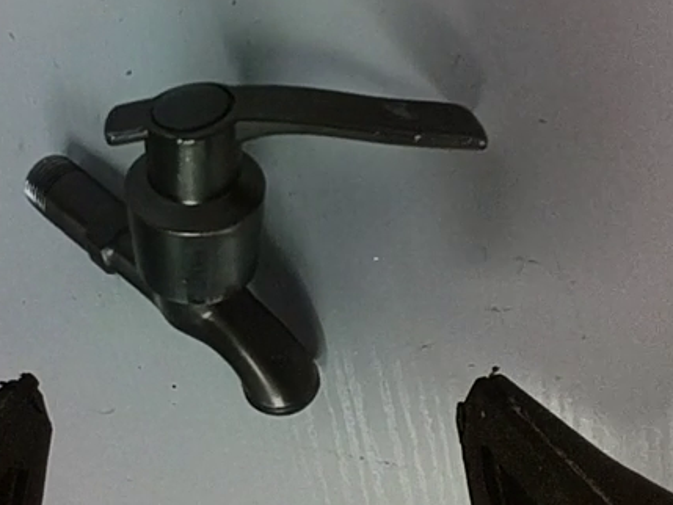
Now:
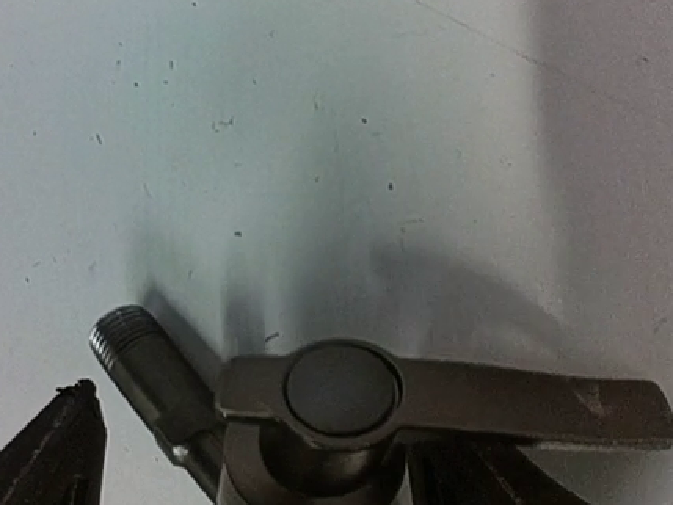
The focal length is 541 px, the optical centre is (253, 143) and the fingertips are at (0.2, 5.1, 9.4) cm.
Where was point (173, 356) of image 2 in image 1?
[91, 184]
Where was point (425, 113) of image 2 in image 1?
out of view
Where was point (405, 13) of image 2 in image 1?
out of view
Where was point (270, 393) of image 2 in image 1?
[141, 119]
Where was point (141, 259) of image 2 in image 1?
[59, 122]
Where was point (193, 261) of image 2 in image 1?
[99, 107]
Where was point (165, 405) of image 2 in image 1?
[89, 220]
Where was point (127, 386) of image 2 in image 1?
[59, 218]
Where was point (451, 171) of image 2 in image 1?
out of view
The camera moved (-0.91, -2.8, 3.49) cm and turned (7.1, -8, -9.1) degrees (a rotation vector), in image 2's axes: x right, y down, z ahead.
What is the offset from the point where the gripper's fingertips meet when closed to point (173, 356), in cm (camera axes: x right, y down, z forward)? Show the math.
Match in image 1: (91, 184)
Lens distortion: too large to triangulate
Depth ~ 13.0 cm
Right of the camera ~ -2.0 cm
Down from the camera ~ 5.4 cm
Offset = (right, down, depth) - fingertips = (-2.0, 5.4, 13.0) - (0.2, 5.1, 9.4) = (-2.2, 0.3, 3.6) cm
Would the fingertips close on that exact spot? no
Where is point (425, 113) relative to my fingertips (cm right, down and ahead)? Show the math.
Match in image 1: out of view, so can't triangulate
Depth ~ 10.7 cm
Right of the camera = (x - centre x) * depth / focal length = (425 - 253) * 10.7 / 541 = 3.4 cm
Down from the camera = (y - centre y) * depth / focal length = (113 - 143) * 10.7 / 541 = -0.6 cm
Offset = (right, down, depth) - fingertips = (3.4, -0.6, 10.7) - (0.2, 5.1, 9.4) = (3.2, -5.7, 1.3) cm
Would the fingertips close on that exact spot? no
